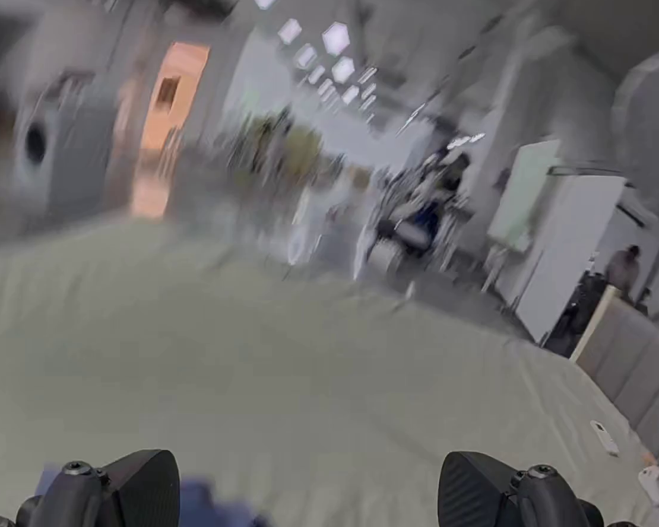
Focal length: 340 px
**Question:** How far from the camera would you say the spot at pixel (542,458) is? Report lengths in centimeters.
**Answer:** 57.8 centimeters

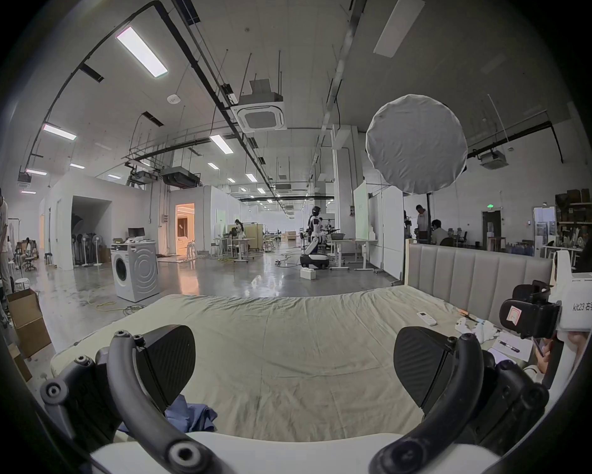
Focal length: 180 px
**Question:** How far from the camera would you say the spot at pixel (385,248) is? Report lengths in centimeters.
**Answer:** 348.6 centimeters

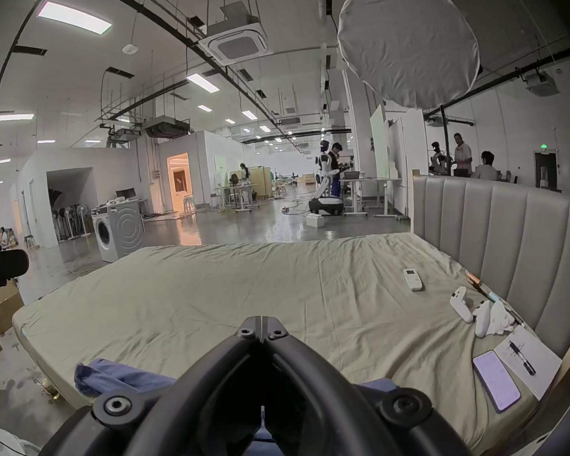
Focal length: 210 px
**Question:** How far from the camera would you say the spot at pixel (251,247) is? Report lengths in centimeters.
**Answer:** 120.4 centimeters

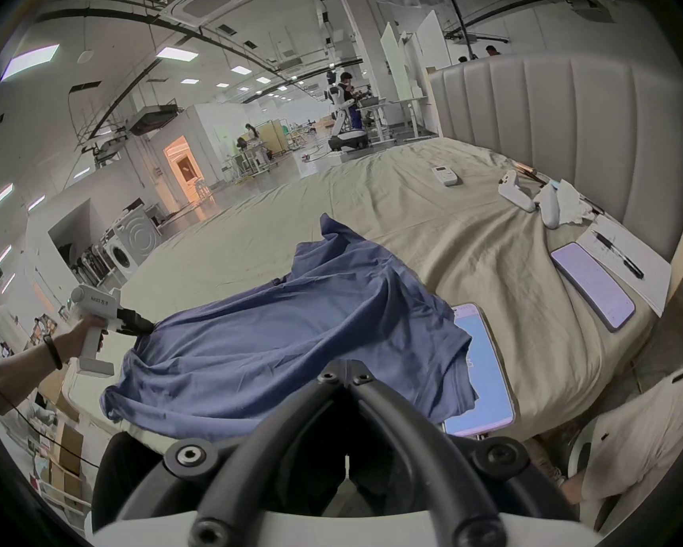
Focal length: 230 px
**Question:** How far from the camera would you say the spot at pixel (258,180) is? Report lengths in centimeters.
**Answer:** 447.8 centimeters

